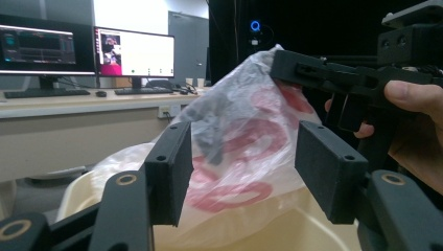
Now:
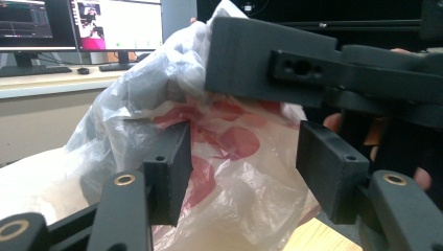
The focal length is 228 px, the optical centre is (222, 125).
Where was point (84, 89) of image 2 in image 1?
[102, 110]
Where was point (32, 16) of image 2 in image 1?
[60, 44]
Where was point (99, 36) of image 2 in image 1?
[117, 63]
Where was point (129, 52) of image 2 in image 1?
[142, 78]
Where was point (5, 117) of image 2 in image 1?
[28, 134]
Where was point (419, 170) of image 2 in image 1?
[399, 139]
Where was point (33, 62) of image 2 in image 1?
[54, 85]
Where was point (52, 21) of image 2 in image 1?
[77, 49]
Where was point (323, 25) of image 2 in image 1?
[323, 59]
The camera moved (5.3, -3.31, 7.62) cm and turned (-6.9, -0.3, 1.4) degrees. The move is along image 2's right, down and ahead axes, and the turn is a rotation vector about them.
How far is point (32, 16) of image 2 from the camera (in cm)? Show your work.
Same point in image 1: (60, 44)
Lens distortion: small
With the camera's turn undone = (60, 44) rotated by (6.9, 0.3, -1.4) degrees = (51, 16)
Disparity in x = 51 − 32 = 19 px
Pixels from centre = 51 − 222 = -171 px
Depth = (focal length × move right − pixels from centre × move ahead) / disparity = (228 × 5.3 − (-171) × 7.62) / 19 = (1208.4 − (-1303.02)) / 19 = 2511.42 / 19 = 132.2 cm
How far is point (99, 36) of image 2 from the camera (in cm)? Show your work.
Same point in image 1: (117, 63)
Lens distortion: small
With the camera's turn undone = (117, 63) rotated by (6.9, 0.3, -1.4) degrees = (112, 35)
Disparity in x = 112 − 99 = 13 px
Pixels from centre = 112 − 222 = -110 px
Depth = (focal length × move right − pixels from centre × move ahead) / disparity = (228 × 5.3 − (-110) × 7.62) / 13 = (1208.4 − (-838.2)) / 13 = 2046.6 / 13 = 157.4 cm
